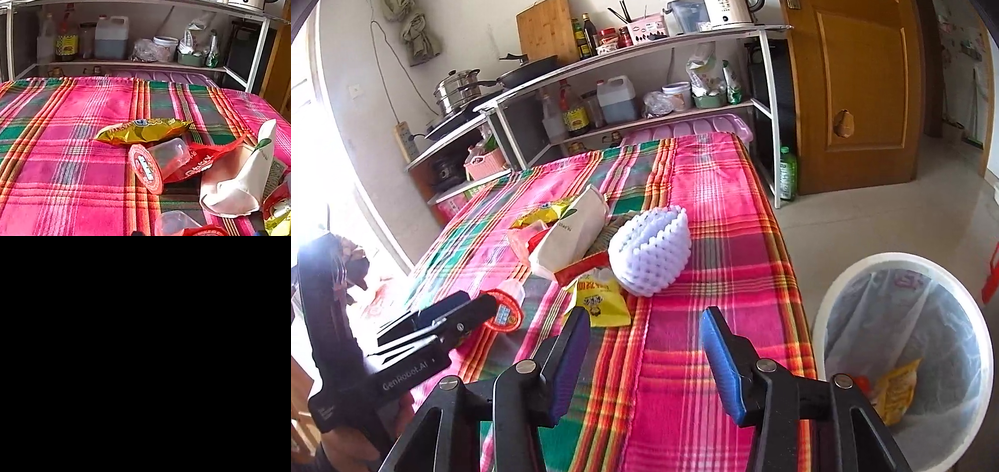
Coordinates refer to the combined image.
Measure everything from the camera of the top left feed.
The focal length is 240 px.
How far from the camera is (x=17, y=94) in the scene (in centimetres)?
40.9

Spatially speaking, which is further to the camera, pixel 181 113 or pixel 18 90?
pixel 18 90

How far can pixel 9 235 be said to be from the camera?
152mm

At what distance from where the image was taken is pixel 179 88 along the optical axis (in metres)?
0.459

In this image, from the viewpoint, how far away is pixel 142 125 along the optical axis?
0.272 metres

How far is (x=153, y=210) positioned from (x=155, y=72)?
3.572 ft

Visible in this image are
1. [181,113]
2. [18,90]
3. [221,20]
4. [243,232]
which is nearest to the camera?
[243,232]

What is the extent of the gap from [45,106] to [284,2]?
3.756ft

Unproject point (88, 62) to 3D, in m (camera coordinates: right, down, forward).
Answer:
(-0.281, -0.277, 1.140)

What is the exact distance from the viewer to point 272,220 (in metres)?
0.150

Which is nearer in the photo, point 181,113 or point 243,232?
point 243,232

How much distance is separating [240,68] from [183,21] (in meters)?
0.411

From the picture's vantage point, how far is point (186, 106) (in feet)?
1.260

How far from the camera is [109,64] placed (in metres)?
1.197

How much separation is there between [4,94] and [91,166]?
300 millimetres

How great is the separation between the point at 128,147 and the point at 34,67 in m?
1.041

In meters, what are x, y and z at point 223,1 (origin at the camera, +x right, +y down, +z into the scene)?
(0.293, -0.512, 0.896)

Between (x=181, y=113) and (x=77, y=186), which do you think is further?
(x=181, y=113)

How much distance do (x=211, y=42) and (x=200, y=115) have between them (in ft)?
3.016

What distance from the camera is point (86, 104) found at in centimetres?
36.9

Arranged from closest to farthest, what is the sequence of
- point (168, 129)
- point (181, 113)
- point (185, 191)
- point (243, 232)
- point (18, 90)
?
1. point (243, 232)
2. point (185, 191)
3. point (168, 129)
4. point (181, 113)
5. point (18, 90)

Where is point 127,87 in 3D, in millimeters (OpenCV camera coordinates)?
(-34, -57, 450)

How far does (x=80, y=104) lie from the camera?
1.214 feet
